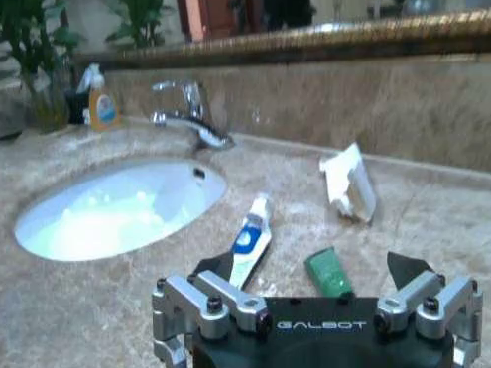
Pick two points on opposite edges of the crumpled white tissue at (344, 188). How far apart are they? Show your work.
Real size ≈ 6.1 cm
Endpoints: (327, 194), (369, 180)
Size in the image = √((369 − 327)² + (194 − 180)²) = 44 px
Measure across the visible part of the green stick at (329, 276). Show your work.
Real size ≈ 3.2 cm
Endpoints: (314, 284), (344, 269)
Size in the image = √((344 − 314)² + (284 − 269)²) = 34 px
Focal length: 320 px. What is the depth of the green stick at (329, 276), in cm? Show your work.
Depth = focal length × real size / size in the image = 320 × 3.2 / 34 = 30.1 cm
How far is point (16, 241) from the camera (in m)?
0.49
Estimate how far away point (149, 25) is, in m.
1.32
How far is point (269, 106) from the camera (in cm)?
71.7
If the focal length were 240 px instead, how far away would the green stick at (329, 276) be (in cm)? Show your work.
Depth = focal length × real size / size in the image = 240 × 3.2 / 34 = 22.6 cm
